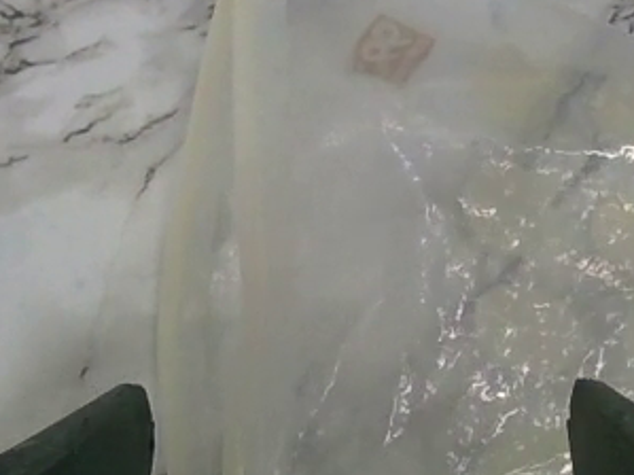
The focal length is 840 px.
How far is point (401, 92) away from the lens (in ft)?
0.805

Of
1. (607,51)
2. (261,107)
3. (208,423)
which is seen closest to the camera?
(208,423)

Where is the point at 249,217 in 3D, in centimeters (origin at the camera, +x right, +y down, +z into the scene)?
(-1.8, -0.5, 22.9)

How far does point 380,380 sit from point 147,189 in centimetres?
8.1

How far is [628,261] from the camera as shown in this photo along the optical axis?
0.248 metres

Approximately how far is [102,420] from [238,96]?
130 millimetres

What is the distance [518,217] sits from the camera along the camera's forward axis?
0.802ft

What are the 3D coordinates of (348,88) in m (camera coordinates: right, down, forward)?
(0.010, -0.043, 0.243)

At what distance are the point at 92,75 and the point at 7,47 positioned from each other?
0.072ft

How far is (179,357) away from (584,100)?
0.476ft

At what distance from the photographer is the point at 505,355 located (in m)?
0.235

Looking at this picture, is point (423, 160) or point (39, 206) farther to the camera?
point (423, 160)

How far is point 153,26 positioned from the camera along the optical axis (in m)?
0.236

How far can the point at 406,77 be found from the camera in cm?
24.7

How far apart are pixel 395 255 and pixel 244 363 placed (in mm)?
52

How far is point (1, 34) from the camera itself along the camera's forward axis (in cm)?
22.7

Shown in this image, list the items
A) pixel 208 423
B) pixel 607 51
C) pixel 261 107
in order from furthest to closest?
pixel 607 51, pixel 261 107, pixel 208 423

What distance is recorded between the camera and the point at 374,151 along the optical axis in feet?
0.788

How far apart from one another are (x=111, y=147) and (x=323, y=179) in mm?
57

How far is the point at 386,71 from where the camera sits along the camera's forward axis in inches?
9.69

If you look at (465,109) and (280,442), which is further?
(465,109)

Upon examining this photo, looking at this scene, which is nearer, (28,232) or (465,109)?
(28,232)

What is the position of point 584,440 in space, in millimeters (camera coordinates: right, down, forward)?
(45, 34, 134)
